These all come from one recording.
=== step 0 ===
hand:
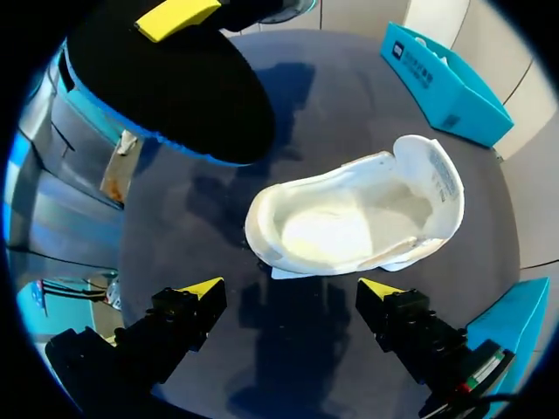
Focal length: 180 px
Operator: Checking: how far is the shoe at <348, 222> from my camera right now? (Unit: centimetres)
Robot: 18.6
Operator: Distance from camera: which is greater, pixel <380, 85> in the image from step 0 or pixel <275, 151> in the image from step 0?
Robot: pixel <380, 85> in the image from step 0
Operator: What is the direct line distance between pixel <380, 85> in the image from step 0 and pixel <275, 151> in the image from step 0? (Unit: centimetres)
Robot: 32.2
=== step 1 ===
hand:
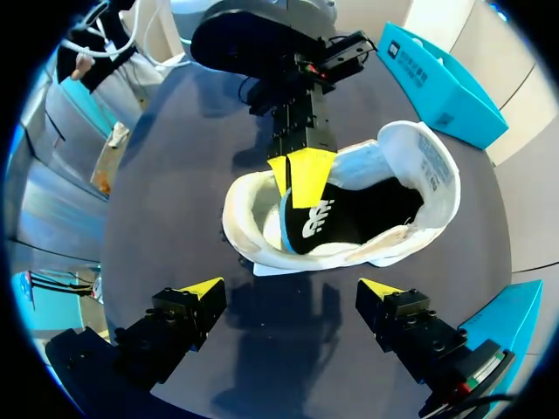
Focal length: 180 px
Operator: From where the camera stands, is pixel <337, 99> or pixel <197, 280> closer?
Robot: pixel <197, 280>
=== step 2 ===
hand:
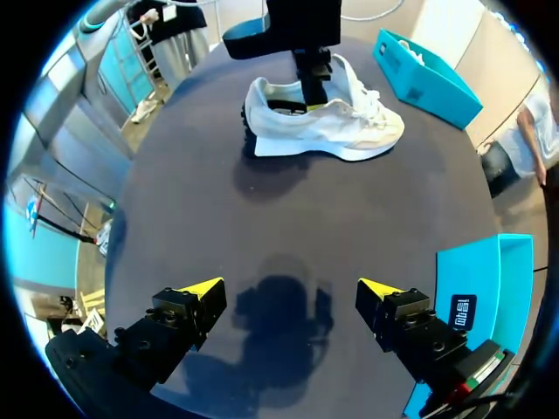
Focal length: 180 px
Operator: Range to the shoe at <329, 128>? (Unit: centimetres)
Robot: 23.5
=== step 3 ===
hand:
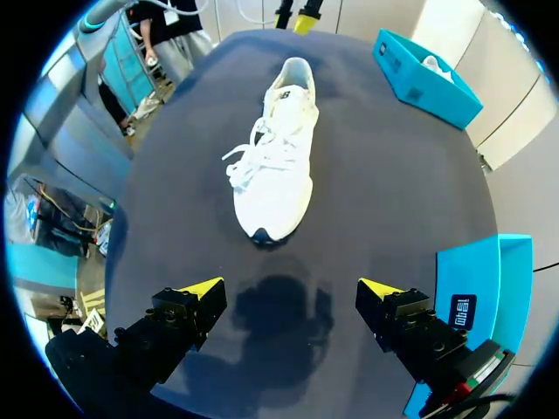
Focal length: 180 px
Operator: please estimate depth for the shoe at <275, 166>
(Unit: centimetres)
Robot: 20.3
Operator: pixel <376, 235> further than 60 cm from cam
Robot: nope
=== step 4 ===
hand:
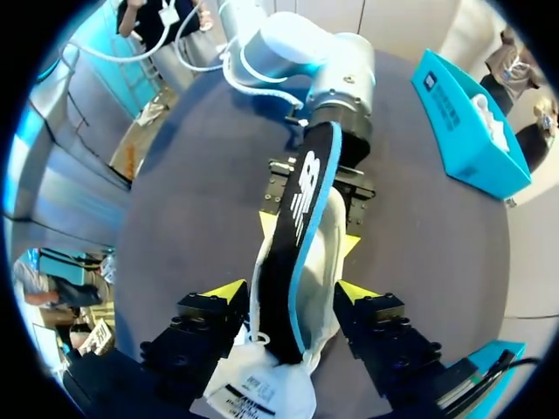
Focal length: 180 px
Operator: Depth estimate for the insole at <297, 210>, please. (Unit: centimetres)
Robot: 12.3
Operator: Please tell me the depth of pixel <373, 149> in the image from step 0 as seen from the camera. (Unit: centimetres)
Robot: 26.4
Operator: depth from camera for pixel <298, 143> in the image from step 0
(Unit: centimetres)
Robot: 27.0
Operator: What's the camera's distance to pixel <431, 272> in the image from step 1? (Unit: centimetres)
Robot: 20.7
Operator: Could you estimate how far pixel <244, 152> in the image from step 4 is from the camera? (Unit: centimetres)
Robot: 28.5
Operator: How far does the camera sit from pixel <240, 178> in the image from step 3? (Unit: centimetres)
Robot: 20.3
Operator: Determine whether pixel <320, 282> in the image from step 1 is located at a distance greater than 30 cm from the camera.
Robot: nope
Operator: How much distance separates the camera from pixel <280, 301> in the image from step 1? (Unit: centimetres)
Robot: 19.6
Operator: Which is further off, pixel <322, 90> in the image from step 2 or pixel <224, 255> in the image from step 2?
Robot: pixel <224, 255> in the image from step 2
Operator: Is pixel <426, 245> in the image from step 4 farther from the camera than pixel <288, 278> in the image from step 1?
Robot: yep
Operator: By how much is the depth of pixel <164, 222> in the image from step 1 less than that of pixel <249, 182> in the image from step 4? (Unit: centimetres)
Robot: 5.5
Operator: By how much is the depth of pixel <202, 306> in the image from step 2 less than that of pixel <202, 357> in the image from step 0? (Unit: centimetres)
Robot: 10.6
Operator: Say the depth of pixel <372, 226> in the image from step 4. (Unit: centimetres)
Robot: 25.0
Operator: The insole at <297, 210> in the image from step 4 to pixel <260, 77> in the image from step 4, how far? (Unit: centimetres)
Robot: 24.6
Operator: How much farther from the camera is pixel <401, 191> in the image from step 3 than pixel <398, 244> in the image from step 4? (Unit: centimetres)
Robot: 4.4
